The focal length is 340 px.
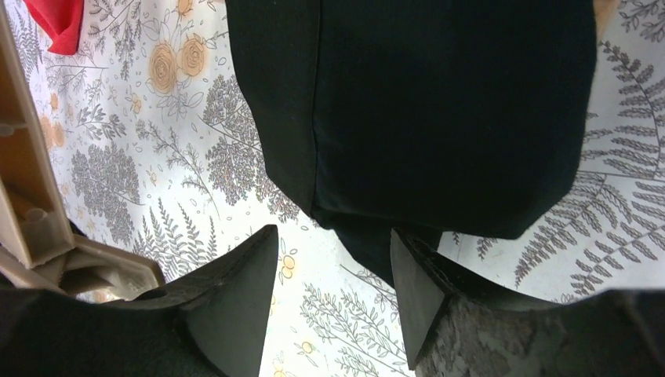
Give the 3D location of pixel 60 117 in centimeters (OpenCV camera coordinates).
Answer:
(-32.2, -8.8, 39.4)

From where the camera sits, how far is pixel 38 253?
95mm

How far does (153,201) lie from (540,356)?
0.325 m

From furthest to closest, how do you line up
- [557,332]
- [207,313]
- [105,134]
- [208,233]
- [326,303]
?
[105,134], [208,233], [326,303], [207,313], [557,332]

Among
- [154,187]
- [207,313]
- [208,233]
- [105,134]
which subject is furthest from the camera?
[105,134]

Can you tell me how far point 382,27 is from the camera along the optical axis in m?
0.121

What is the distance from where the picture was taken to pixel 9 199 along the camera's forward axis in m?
0.085

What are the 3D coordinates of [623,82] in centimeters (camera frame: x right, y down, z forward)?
(10.3, -3.9, 12.0)

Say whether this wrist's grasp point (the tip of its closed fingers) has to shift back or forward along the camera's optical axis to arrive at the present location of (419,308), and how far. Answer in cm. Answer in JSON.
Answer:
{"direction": "back", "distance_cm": 5.4}

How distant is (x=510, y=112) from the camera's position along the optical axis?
0.390 ft

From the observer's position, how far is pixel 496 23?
11.1cm

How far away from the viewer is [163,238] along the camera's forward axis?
30.6 centimetres

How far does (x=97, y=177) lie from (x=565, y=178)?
416 millimetres

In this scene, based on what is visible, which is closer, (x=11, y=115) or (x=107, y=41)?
(x=11, y=115)

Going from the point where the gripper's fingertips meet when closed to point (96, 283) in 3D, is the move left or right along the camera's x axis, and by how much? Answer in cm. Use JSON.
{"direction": "left", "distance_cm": 7.5}

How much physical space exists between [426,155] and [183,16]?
21.9cm

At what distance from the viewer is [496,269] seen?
152mm

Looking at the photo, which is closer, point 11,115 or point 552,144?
point 11,115

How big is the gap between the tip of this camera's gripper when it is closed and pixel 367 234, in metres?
0.027

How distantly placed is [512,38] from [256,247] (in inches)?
4.30

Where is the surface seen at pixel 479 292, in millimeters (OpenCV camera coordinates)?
(33, 23, 77)

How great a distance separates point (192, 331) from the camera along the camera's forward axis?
2.38 inches

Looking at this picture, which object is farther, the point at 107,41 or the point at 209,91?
the point at 107,41

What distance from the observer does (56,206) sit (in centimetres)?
9.4

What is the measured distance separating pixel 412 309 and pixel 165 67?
0.265 metres

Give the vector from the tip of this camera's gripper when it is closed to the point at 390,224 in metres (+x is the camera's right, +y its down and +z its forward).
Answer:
(0.026, -0.003, 0.010)

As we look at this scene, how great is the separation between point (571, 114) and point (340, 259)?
0.433 ft
